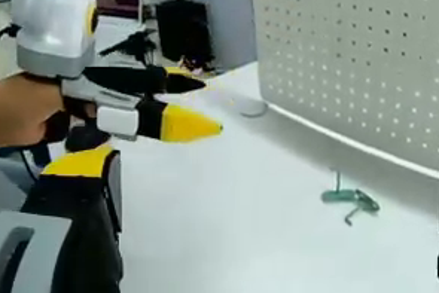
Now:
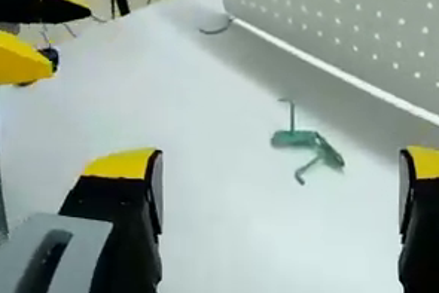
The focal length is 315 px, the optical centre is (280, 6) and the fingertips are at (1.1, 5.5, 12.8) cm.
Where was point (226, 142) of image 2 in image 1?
[287, 201]
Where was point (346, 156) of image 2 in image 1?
[381, 203]
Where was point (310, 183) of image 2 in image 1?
[355, 224]
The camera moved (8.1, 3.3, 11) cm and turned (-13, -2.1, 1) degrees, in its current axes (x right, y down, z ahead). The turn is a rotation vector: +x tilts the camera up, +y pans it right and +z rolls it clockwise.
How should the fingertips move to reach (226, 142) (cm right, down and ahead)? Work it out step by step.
Same point in image 1: (287, 201)
Lens distortion: too large to triangulate
Depth ≈ 29.2 cm
Right of the camera ≈ -5.3 cm
Down from the camera ≈ 13.6 cm
Offset = (right, down, depth) − fingertips = (-5.3, 13.6, 29.2) − (1.1, 5.5, 12.8) = (-6.4, 8.1, 16.4) cm
Is that point where the fingertips would close? no
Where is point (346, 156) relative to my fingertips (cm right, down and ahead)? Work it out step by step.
Same point in image 1: (381, 203)
Lens distortion: too large to triangulate
Depth ≈ 26.4 cm
Right of the camera ≈ 6.1 cm
Down from the camera ≈ 13.9 cm
Offset = (right, down, depth) − fingertips = (6.1, 13.9, 26.4) − (1.1, 5.5, 12.8) = (5.0, 8.4, 13.6) cm
Is that point where the fingertips would close? no
